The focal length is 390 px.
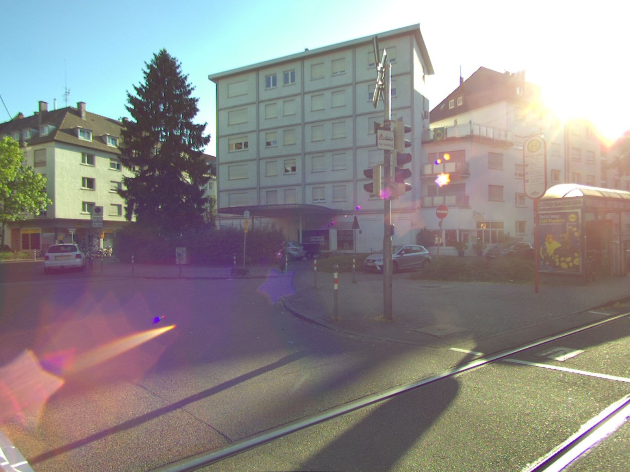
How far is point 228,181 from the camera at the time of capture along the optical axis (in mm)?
42104

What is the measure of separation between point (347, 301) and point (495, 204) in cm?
3245

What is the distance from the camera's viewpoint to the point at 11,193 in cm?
3895

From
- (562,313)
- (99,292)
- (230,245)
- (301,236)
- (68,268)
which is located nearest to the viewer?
(562,313)

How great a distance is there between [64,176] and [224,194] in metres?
18.0

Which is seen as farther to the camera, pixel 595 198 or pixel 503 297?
pixel 595 198

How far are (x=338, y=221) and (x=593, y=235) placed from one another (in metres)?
24.2

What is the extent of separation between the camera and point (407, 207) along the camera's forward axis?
34.2 meters

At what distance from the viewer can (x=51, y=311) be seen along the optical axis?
971cm

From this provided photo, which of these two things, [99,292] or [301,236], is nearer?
[99,292]

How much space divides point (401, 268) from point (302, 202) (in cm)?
1936

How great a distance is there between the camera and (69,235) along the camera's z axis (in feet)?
140

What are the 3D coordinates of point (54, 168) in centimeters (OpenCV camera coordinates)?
(-2825, -707, 4144)

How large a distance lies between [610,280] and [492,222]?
1044 inches

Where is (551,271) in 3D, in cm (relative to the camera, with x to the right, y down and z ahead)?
(717, 105, 1223)

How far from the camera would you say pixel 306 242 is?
3359cm

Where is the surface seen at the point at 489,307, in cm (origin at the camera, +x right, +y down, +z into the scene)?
(358, 144, 827)

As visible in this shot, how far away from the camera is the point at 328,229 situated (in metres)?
37.1

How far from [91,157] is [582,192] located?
48.3 meters

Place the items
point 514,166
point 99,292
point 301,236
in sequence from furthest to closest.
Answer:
1. point 514,166
2. point 301,236
3. point 99,292

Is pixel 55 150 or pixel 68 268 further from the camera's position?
pixel 55 150

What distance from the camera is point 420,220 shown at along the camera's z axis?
1415 inches

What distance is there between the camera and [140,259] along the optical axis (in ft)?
82.4
